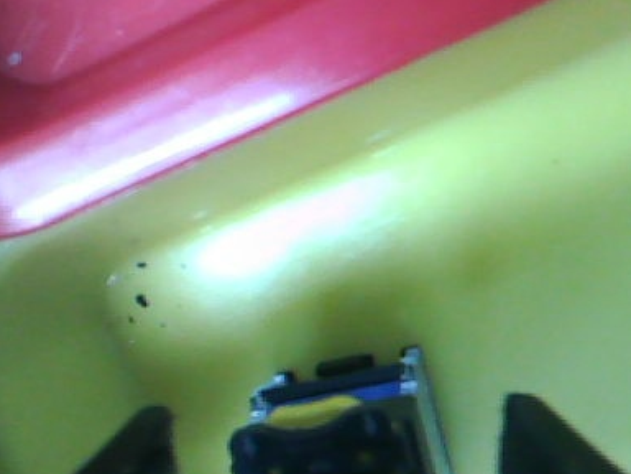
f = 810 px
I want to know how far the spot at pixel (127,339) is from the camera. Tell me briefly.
It's 161mm away.

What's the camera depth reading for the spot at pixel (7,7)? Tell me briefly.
It's roughly 153mm from the lens.

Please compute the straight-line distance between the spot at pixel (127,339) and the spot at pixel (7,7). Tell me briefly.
Estimated: 66mm.

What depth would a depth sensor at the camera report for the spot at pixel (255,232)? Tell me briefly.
155mm.

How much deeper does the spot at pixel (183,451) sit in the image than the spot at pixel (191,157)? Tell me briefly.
About 42mm.

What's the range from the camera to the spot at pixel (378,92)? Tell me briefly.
Depth: 126mm.

